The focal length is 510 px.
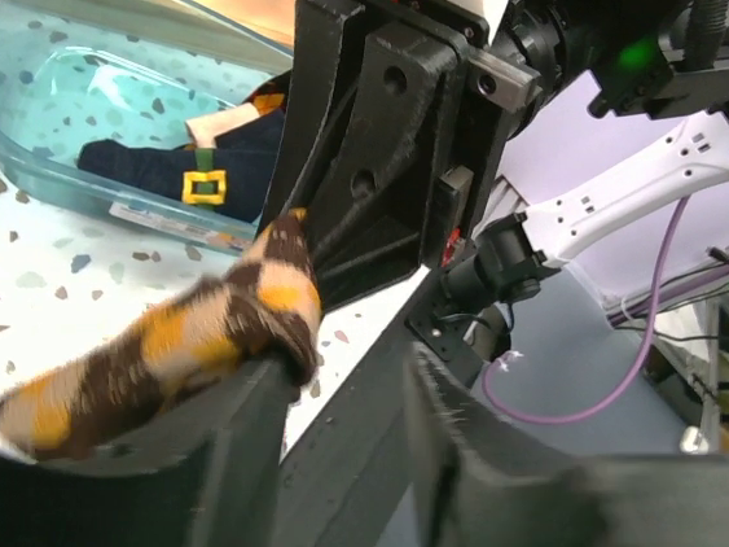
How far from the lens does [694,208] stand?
71.0cm

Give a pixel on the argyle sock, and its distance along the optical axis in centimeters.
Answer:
(172, 366), 13.5 centimeters

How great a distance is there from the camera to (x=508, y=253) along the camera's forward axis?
1.744ft

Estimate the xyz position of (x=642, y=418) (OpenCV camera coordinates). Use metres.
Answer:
(0.436, 0.226, 0.777)

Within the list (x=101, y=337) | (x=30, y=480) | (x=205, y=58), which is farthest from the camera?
(x=205, y=58)

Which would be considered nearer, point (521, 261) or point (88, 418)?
point (88, 418)

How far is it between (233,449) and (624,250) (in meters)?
0.852

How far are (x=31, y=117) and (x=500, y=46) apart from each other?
0.437 metres

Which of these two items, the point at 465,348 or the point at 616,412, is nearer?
the point at 465,348

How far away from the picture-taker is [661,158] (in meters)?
0.441

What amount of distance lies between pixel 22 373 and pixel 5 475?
0.392 m

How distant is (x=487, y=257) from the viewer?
0.555 meters

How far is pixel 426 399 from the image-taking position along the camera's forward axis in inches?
3.84

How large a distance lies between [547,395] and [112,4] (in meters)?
0.678

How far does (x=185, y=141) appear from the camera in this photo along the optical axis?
0.523 metres

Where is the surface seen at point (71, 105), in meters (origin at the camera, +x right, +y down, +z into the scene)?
(-0.273, -0.157, 0.470)

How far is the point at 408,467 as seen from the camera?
0.499 metres

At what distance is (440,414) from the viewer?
0.293 ft
